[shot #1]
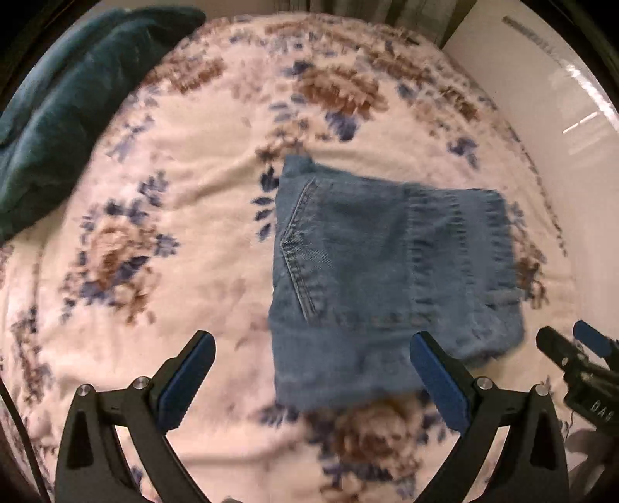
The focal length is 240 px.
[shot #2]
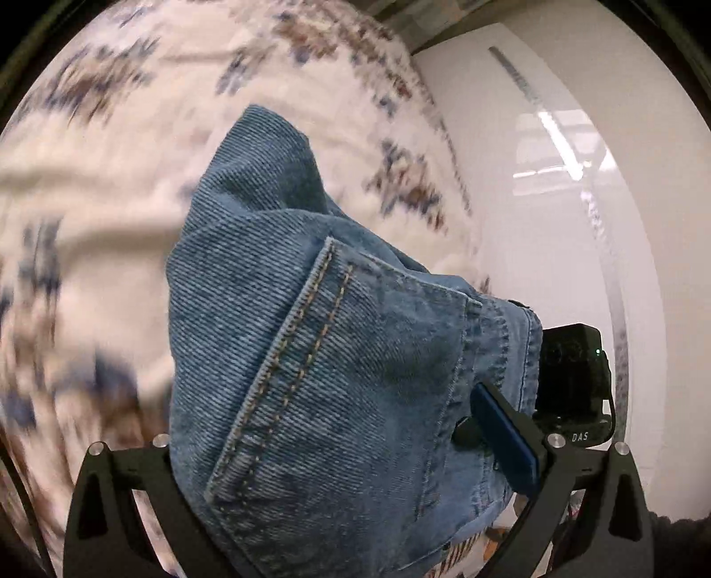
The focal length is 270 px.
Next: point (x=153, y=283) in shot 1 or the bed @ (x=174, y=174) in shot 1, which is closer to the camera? Point (x=153, y=283) in shot 1.
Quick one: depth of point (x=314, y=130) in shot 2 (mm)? Somewhere near 341 mm.
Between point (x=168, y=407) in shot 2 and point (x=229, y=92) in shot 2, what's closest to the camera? Closer: point (x=168, y=407) in shot 2
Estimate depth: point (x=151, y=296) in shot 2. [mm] The camera is 182 mm from point (x=151, y=296) in shot 2.
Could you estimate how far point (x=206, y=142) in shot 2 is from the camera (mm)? 233 mm from the camera.
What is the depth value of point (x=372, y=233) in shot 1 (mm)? Depth: 215 mm.
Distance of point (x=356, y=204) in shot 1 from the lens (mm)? 224 mm or so.
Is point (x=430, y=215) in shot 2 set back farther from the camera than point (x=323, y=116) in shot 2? Yes.
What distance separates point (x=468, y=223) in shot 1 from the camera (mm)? About 218 mm.
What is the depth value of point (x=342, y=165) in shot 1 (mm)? That's 278 mm.
